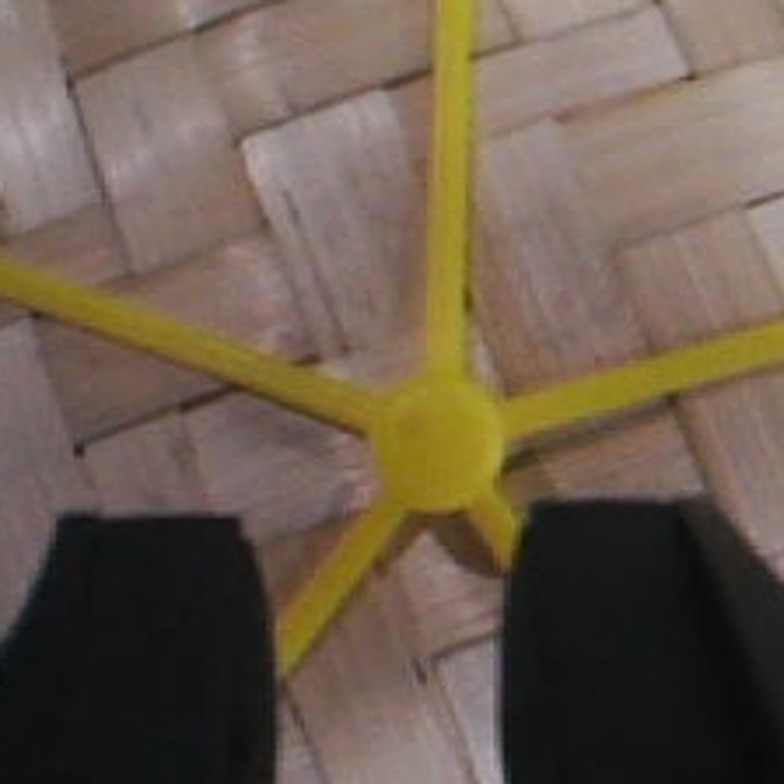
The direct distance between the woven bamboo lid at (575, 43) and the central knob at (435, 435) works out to 4.7 cm.
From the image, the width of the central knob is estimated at 1.4 cm.
